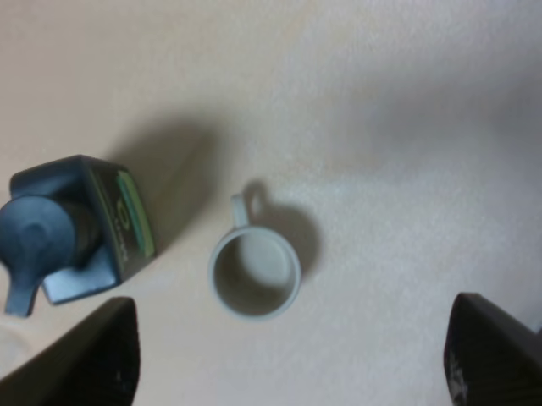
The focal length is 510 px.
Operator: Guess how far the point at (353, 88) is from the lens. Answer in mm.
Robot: 334 millimeters
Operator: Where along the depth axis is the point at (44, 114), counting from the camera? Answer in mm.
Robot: 323 millimeters
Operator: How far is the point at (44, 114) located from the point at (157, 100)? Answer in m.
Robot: 0.069 meters
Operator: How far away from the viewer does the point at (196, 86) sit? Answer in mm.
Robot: 328 millimeters
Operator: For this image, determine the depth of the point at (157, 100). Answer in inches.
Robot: 12.9 inches
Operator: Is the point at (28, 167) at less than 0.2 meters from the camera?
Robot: no
